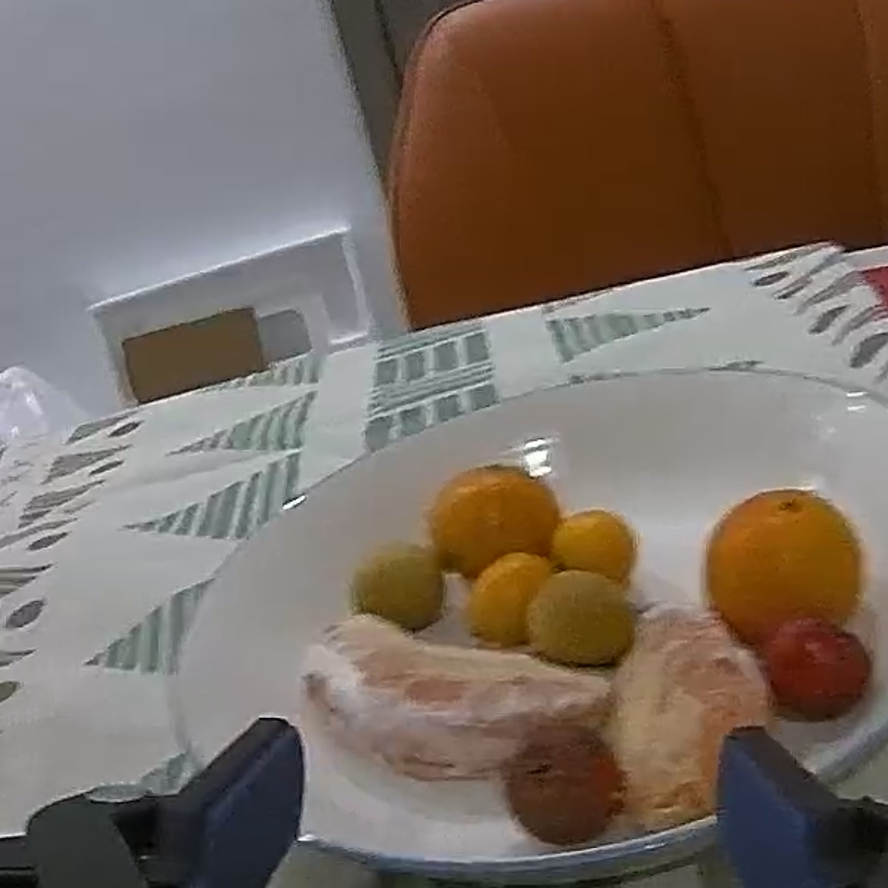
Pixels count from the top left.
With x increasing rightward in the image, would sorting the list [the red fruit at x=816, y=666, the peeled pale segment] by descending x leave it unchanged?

yes

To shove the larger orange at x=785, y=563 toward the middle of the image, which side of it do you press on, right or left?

right

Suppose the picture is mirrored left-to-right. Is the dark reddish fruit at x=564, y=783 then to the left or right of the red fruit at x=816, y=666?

right

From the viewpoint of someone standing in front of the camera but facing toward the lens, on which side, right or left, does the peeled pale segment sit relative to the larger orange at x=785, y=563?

right

